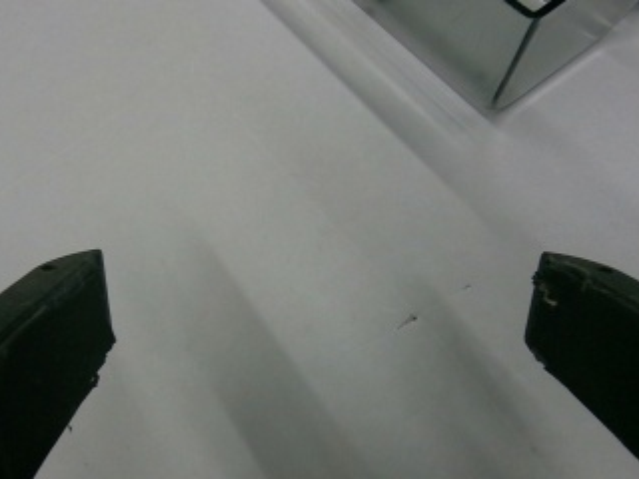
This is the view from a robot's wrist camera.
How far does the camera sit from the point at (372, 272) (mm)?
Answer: 131 millimetres
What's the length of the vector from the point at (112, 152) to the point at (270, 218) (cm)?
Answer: 6.5 centimetres
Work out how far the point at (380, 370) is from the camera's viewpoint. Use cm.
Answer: 12.2 centimetres
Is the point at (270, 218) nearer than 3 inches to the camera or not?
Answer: No
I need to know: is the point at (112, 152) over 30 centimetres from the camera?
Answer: No
